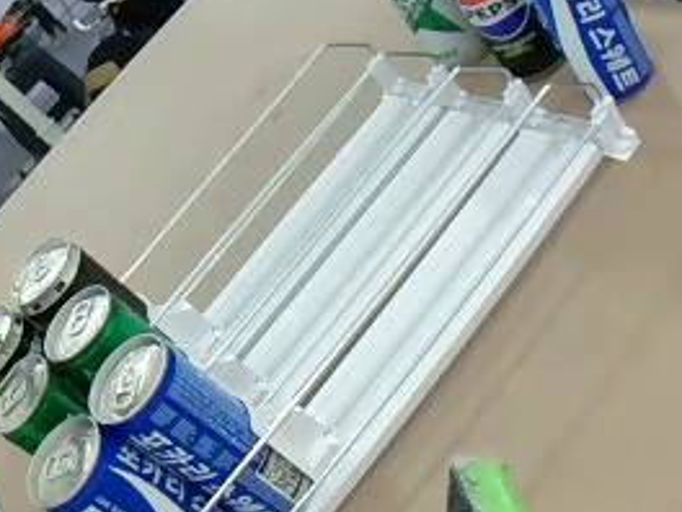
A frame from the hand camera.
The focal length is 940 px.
Q: Along the optical axis, what's the offset from the point at (x=484, y=135) to the point at (x=107, y=156)?
A: 24.1 cm B: 35.0 cm
A: B
Q: Give me the depth of the point at (x=590, y=453).
A: 114.6 cm B: 71.6 cm C: 28.0 cm D: 44.8 cm
A: D
Q: What depth does the camera see the point at (x=339, y=259) at?
A: 63.9 cm B: 123.8 cm C: 33.0 cm
A: A
Q: How far is the point at (x=440, y=396) from me, looking through this camera?
A: 27.1 cm B: 102.0 cm C: 14.0 cm D: 52.6 cm
A: D
Q: How far is the point at (x=484, y=135) from the point at (x=590, y=453)?
A: 25.6 cm B: 14.5 cm
A: A
Q: need distance the point at (x=337, y=228) to the point at (x=107, y=156)
A: 41.3 cm B: 89.1 cm
A: A
Q: From the camera's point of view, which is nearer: the point at (x=337, y=228) or the point at (x=530, y=495)?
A: the point at (x=530, y=495) B: the point at (x=337, y=228)
A: A
Q: What is the true 3D distance from the point at (x=530, y=495) to the point at (x=339, y=259)?
A: 23.9 cm B: 37.1 cm
A: A
